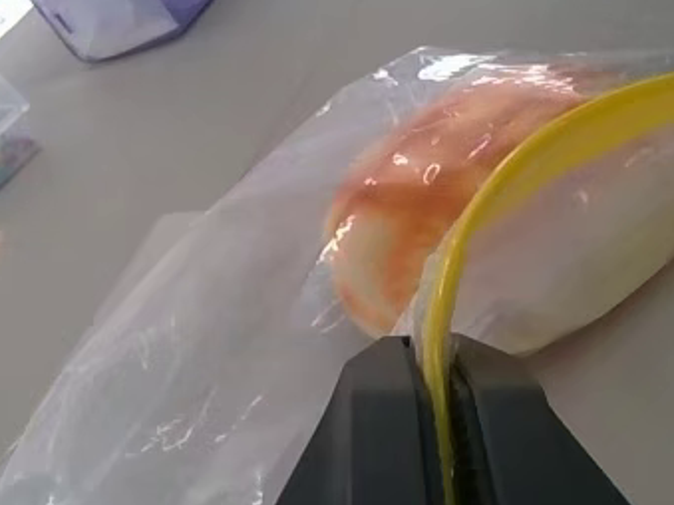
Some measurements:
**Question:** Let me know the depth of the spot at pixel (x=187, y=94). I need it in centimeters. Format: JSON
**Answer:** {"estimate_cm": 38.9}

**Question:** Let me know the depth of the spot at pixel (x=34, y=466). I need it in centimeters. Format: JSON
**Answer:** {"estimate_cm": 23.1}

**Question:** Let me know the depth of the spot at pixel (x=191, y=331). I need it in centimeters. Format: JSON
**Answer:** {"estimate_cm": 24.3}

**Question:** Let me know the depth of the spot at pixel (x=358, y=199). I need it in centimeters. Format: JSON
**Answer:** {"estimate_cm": 19.8}

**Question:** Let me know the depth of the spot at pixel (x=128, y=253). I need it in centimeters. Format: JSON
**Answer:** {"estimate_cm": 29.9}

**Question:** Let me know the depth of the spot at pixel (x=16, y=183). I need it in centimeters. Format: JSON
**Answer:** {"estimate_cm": 41.3}

